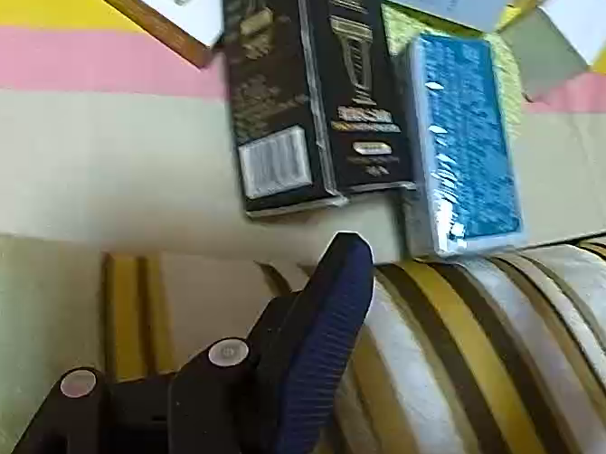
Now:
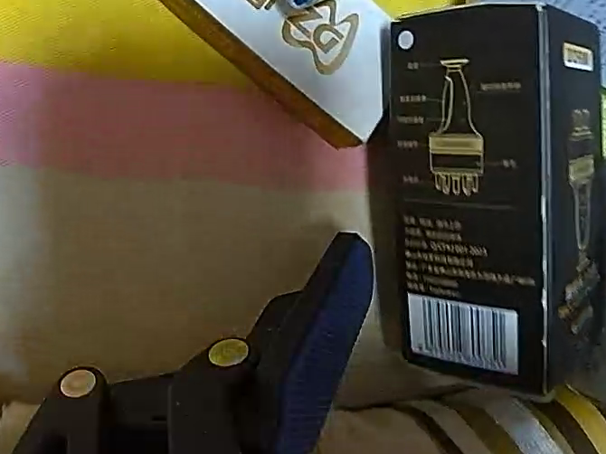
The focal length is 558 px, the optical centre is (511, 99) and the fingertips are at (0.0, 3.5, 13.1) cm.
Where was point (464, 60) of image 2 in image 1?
out of view
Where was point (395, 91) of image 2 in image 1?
[226, 8]
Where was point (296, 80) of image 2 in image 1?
[161, 9]
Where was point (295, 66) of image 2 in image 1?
[160, 1]
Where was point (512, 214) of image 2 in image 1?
[289, 54]
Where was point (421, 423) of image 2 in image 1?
[264, 270]
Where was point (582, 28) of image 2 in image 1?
out of view
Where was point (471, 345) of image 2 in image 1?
[280, 171]
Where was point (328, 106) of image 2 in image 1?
[184, 25]
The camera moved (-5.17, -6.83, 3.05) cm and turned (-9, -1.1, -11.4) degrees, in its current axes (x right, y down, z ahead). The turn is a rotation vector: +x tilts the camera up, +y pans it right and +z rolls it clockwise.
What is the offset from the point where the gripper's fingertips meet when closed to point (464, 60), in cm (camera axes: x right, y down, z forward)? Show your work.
Same point in image 1: out of view, so can't triangulate
Depth ≈ 11.3 cm
Right of the camera = (x - centre x) × depth / focal length = (464 - 511) × 11.3 / 558 = -1.0 cm
Down from the camera = (y - centre y) × depth / focal length = (60 - 99) × 11.3 / 558 = -0.8 cm
From the fingertips = (right, down, depth) - fingertips = (-1.0, -0.8, 11.3) - (0.0, 3.5, 13.1) = (-1.0, -4.3, -1.8) cm
Would closing now pinch that exact spot? no
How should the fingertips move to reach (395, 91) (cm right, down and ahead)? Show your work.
Same point in image 1: (226, 8)
Lens distortion: too large to triangulate
Depth ≈ 12.1 cm
Right of the camera = (x - centre x) × depth / focal length = (395 - 511) × 12.1 / 558 = -2.5 cm
Down from the camera = (y - centre y) × depth / focal length = (91 - 99) × 12.1 / 558 = -0.2 cm
From the fingertips = (right, down, depth) - fingertips = (-2.5, -0.2, 12.1) - (0.0, 3.5, 13.1) = (-2.5, -3.7, -1.0) cm
Would closing now pinch that exact spot? no
